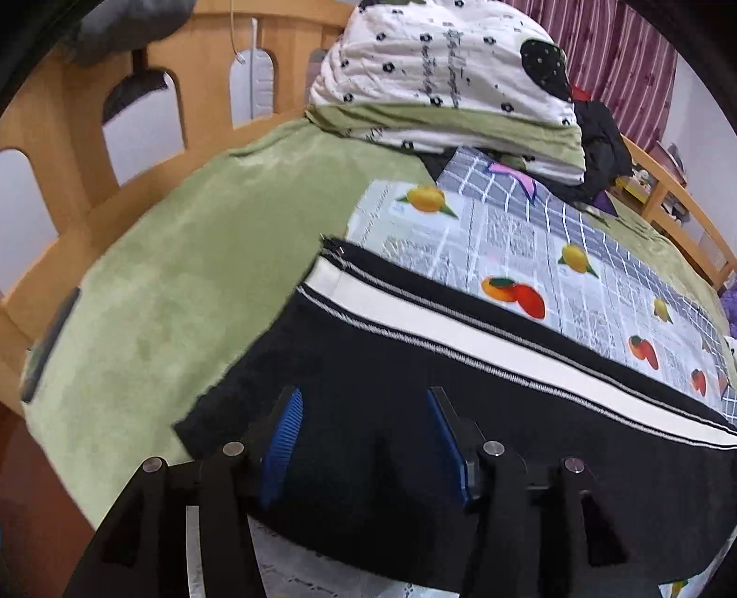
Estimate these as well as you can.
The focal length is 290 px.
Note to self: check how much farther pixel column 521, row 383 is from the camera than pixel column 470, row 428. Pixel column 521, row 383 sits 0.120 metres further back.
How far is it from pixel column 364, row 218 over to pixel column 312, row 201? About 0.081 metres, straight-line.
How far does pixel column 312, row 201 lie from the point of view of this shot? Around 0.361 metres.
How big is the depth gap between pixel column 258, row 185 and pixel column 122, row 260? Pixel column 258, row 185 sits 0.141 metres further back.
